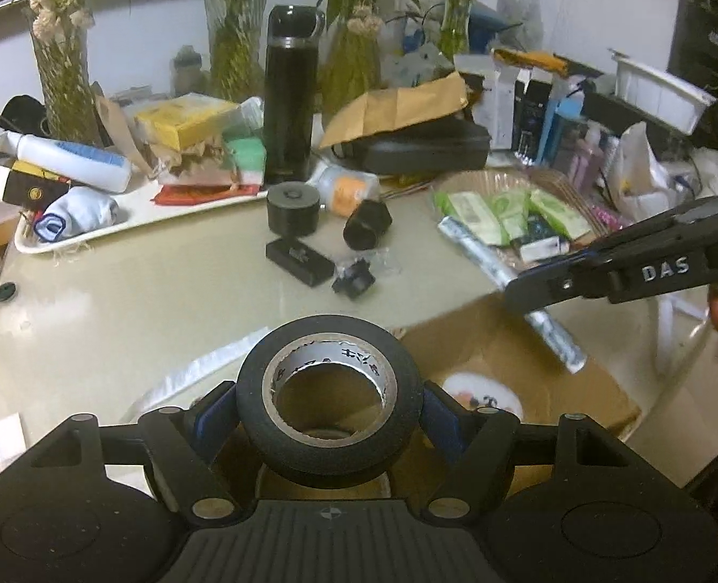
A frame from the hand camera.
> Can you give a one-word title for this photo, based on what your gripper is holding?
Tape
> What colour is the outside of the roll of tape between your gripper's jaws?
Black
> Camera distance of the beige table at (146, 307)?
Depth: 0.323 meters.
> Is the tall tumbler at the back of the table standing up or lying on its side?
Standing upright
